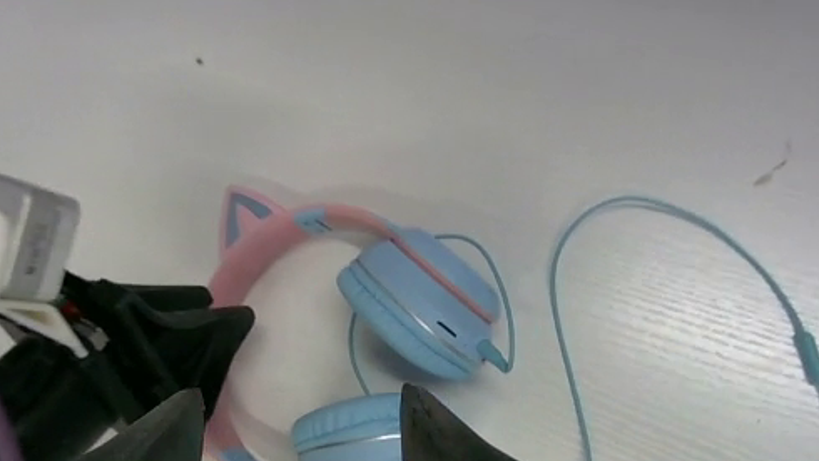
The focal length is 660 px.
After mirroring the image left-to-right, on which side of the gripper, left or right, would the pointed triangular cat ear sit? right
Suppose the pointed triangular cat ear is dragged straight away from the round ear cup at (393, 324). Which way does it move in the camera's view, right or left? left
